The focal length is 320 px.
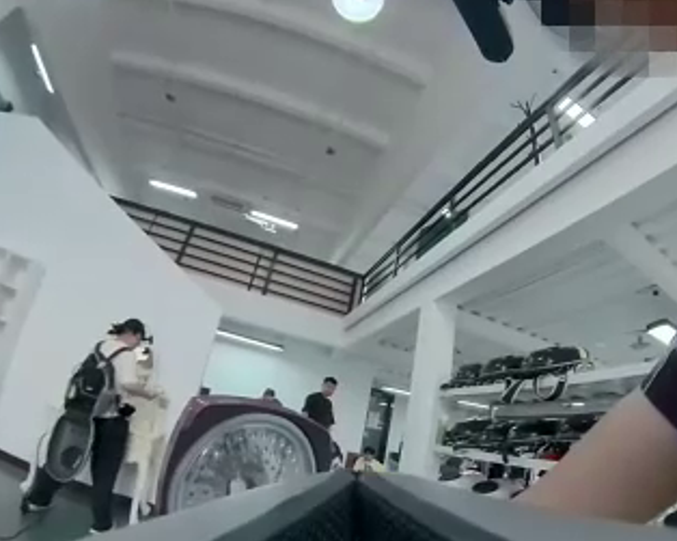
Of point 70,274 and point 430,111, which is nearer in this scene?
point 70,274

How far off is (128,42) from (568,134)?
22.571ft

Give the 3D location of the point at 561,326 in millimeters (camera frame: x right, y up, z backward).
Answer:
(2564, -589, -3260)

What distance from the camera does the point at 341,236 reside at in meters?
8.363

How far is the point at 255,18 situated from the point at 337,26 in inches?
49.54

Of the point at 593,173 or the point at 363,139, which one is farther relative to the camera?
the point at 363,139

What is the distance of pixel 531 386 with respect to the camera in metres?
1.534

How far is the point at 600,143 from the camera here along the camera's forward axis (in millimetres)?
1390

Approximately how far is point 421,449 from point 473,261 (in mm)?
1502

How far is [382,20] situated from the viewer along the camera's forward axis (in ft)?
13.684

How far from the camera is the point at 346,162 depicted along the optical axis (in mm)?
6589

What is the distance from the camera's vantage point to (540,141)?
2.488 meters

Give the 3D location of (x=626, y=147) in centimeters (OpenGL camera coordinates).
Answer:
(144.3, 67.2, -130.4)

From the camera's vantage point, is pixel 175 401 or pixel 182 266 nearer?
pixel 175 401

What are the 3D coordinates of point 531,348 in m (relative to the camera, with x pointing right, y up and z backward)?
(2.412, -0.924, -3.620)

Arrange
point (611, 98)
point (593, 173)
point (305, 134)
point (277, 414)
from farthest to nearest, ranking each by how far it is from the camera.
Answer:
point (305, 134), point (611, 98), point (593, 173), point (277, 414)

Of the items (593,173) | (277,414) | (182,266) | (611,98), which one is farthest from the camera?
(182,266)

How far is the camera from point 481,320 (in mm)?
3468

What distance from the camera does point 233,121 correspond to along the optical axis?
6161mm

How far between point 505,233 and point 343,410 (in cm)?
470.2

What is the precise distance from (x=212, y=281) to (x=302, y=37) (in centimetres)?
399.7

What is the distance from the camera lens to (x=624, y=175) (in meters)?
1.300

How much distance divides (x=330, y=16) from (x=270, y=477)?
5588 millimetres
